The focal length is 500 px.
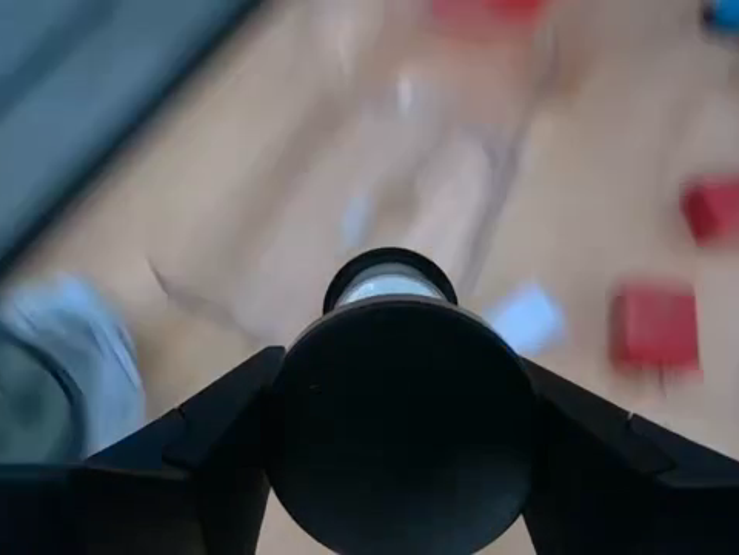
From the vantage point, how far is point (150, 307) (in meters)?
0.36

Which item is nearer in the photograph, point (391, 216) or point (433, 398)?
point (433, 398)

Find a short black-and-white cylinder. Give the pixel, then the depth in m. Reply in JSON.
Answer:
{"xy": [393, 393], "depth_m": 0.081}

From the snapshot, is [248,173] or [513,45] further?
[513,45]

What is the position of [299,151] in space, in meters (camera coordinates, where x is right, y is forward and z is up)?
(-0.059, 0.416, 0.105)

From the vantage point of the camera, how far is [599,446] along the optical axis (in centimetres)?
6.7

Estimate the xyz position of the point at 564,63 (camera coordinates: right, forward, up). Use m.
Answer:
(0.170, 0.447, 0.187)

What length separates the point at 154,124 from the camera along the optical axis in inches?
16.81

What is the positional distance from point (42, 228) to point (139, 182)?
8.4 cm

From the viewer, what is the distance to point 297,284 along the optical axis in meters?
0.37

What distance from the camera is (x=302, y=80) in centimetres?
44.4

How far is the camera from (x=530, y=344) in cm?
33.7

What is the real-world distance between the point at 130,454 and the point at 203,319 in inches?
12.47

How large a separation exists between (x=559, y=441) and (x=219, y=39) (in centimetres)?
47.1

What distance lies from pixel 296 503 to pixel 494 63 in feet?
1.47

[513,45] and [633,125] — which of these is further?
[513,45]

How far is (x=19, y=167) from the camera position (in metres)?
1.36

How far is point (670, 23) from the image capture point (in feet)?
1.51
